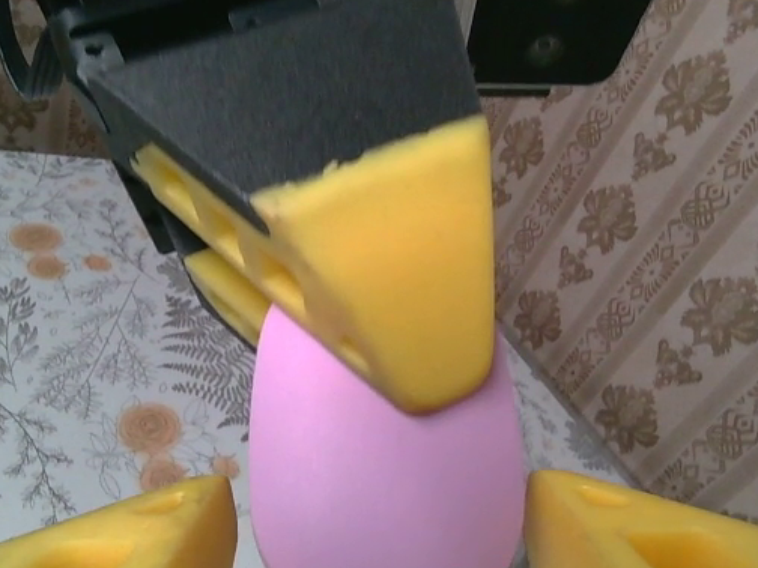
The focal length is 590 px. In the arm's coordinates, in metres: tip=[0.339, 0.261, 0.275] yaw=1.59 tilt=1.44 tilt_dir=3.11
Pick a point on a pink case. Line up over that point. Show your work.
Pink case: pixel (388, 511)
Going straight down, the gripper lands at: (381, 501)
Offset right in the image ≈ -0.001 m
Offset up in the image ≈ -0.006 m
Image right, in the arm's axes = (cos(yaw), sin(yaw)) = (cos(1.59), sin(1.59)) = (-0.019, 1.000)
Image up, in the arm's axes = (-sin(yaw), cos(yaw)) = (-1.000, -0.019)
Move = offset right × image right + offset up × image up = -0.001 × (-0.019, 1.000) + (-0.006) × (-1.000, -0.019) = (0.006, -0.001) m
Target = tip + move = (0.339, 0.261) + (0.006, -0.001) = (0.345, 0.260) m
Distance to move = √(0.006² + (-0.001)²) = 0.006 m
Lined up before the move (within 0.02 m)? 0.006 < 0.02, so yes
